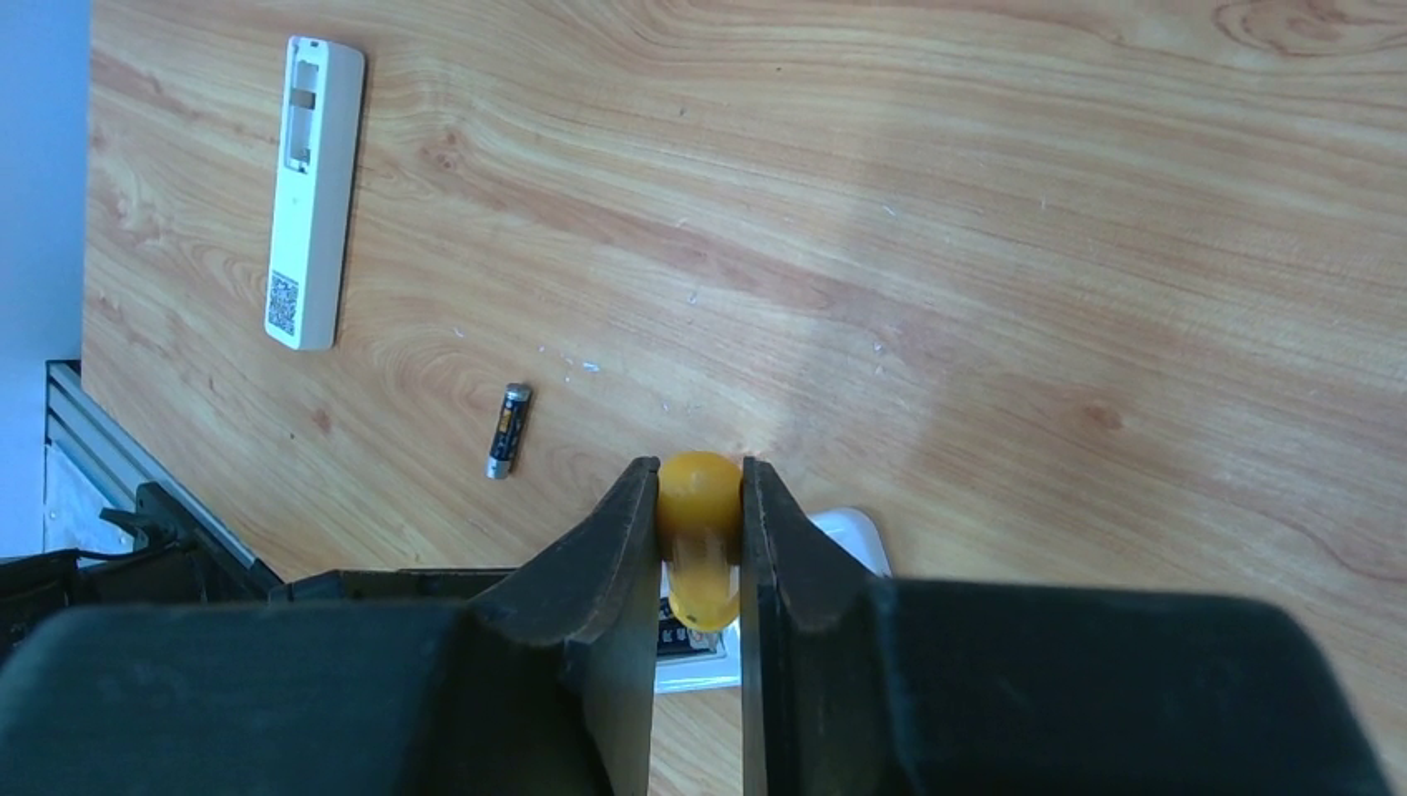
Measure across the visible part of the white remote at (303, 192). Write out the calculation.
Actual span: about 3.8 cm
Opposite edges: (275, 190), (348, 197)
Span in pixels = sqrt((348 - 275)^2 + (197 - 190)^2) = 73 px
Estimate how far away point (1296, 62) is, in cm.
15.8
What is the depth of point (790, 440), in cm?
23.5
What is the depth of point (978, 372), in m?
0.201
